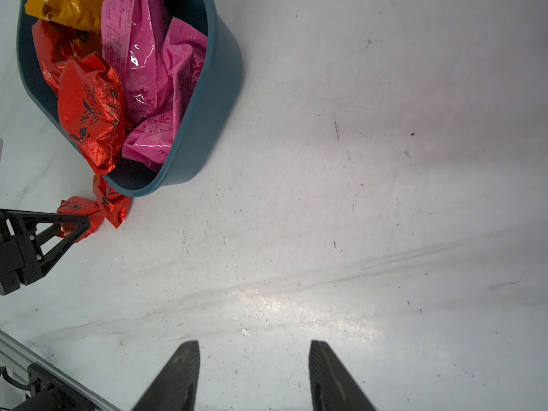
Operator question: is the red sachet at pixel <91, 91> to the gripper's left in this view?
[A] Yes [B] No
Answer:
[A]
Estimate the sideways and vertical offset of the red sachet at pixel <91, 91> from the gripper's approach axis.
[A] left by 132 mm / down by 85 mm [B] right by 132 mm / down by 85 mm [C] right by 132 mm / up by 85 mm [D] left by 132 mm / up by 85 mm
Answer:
[D]
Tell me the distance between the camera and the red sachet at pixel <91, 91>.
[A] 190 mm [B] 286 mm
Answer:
[A]
